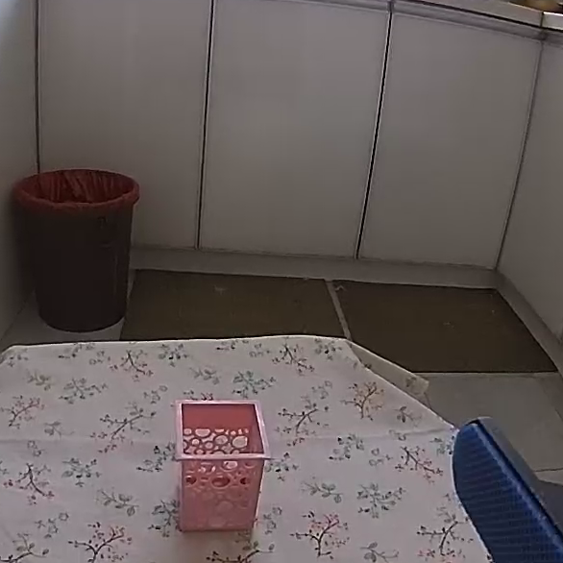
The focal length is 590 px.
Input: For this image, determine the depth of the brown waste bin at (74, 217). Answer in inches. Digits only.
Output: 45
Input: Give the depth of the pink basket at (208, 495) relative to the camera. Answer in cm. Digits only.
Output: 48
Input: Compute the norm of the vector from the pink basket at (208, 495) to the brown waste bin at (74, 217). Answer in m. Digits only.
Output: 0.76
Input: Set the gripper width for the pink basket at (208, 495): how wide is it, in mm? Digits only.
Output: 70
